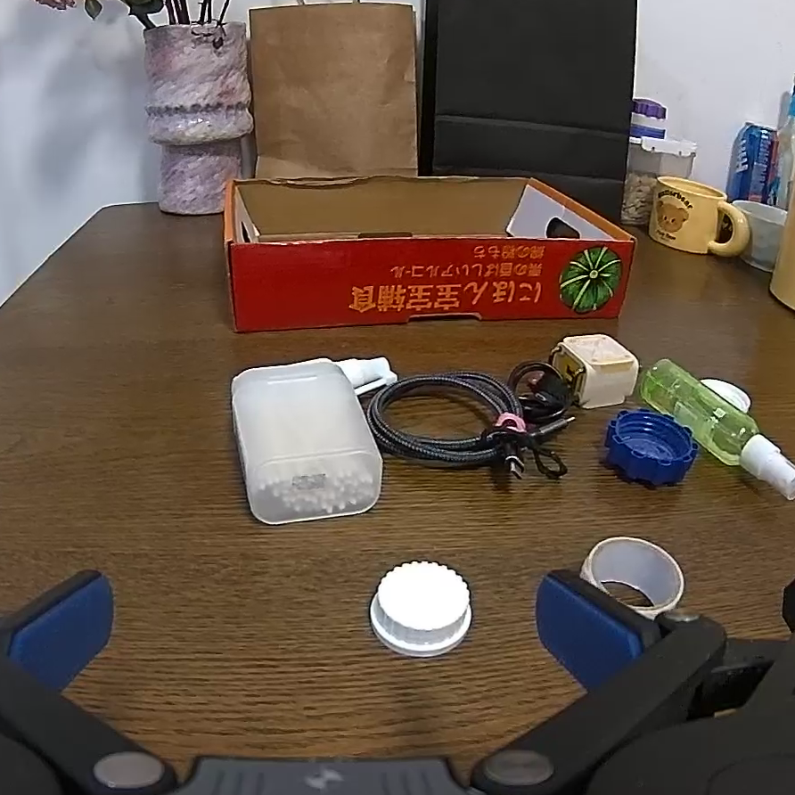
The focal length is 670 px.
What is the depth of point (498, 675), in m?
0.240
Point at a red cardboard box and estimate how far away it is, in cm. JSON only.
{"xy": [381, 249], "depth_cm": 47.1}
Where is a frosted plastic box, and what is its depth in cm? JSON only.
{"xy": [312, 458], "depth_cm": 30.5}
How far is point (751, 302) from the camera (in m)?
0.585
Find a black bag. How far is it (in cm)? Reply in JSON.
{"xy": [530, 56], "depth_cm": 68.6}
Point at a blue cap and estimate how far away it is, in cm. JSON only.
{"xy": [649, 450], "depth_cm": 35.0}
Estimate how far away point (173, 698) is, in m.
0.231
